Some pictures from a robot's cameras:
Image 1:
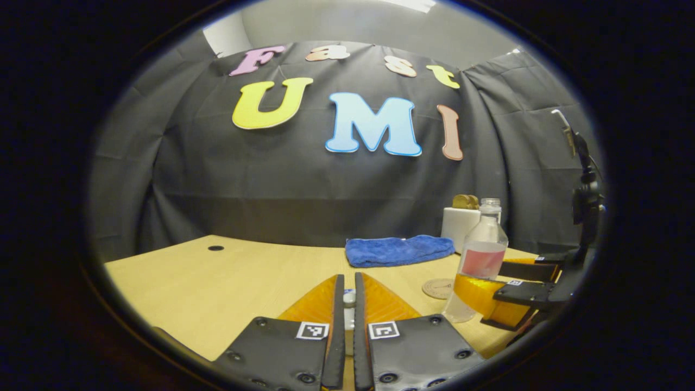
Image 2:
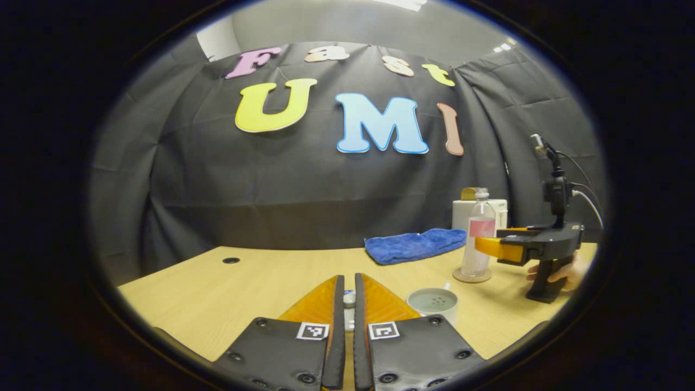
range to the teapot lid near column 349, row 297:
3.8 inches
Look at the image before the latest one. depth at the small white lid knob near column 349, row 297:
3.9 inches
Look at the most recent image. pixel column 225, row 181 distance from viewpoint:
21.0 inches
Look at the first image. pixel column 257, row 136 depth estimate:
22.3 inches
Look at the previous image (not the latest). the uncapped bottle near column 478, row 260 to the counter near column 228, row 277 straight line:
17.8 inches
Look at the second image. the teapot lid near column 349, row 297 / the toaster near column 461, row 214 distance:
26.7 inches
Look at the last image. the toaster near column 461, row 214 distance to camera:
23.1 inches
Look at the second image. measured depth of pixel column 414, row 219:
25.4 inches
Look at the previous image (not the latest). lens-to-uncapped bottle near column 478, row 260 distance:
5.7 inches
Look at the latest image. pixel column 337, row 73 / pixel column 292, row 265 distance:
35.3 inches
